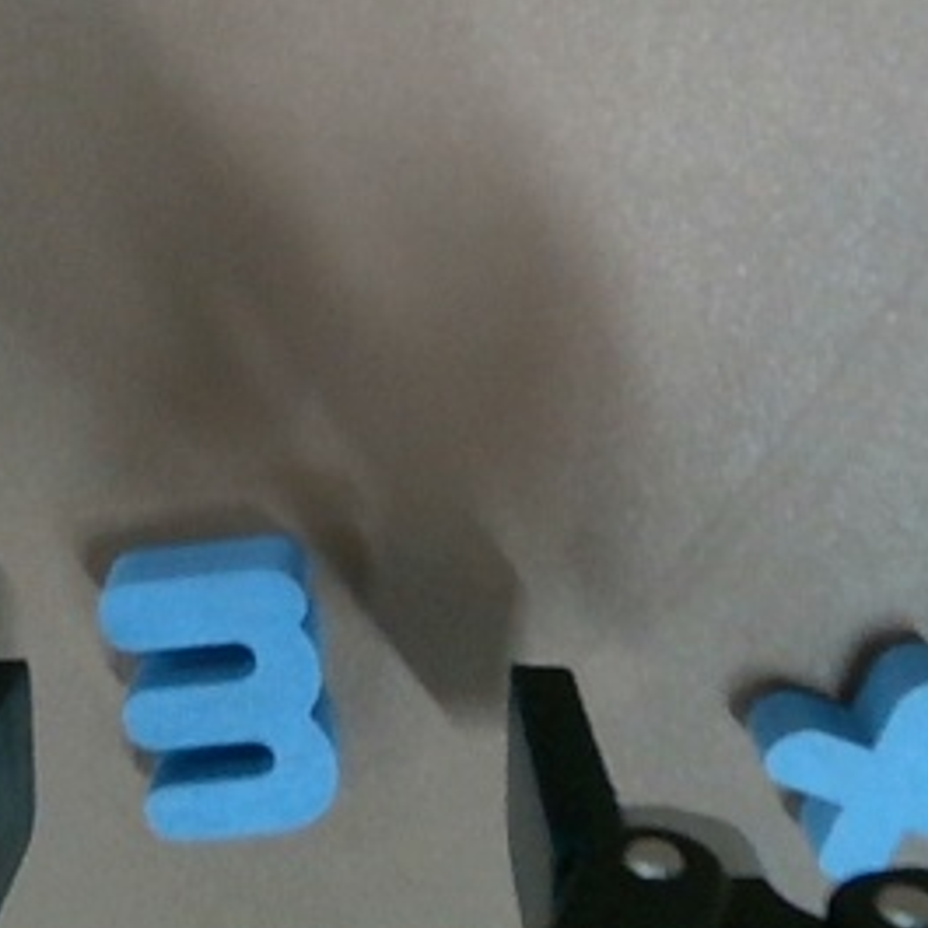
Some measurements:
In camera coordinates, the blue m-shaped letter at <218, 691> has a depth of 6.2 inches.
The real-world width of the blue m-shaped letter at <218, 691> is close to 0.9 inches.
